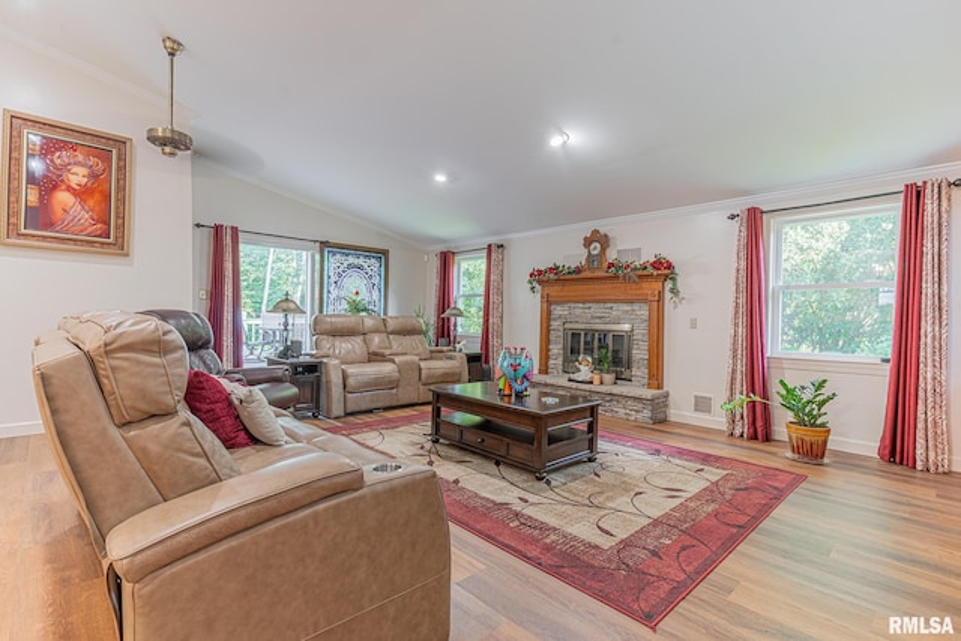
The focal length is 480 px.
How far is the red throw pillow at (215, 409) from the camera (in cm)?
192.8
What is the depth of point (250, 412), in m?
2.137
